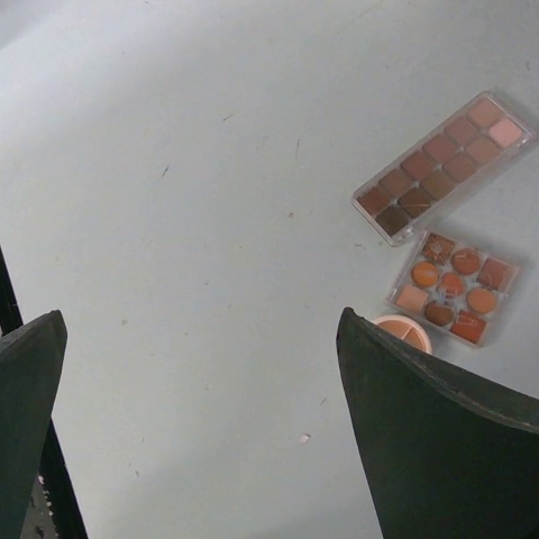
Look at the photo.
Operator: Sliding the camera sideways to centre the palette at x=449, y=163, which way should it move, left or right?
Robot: Right
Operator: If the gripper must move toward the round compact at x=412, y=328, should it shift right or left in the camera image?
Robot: Right
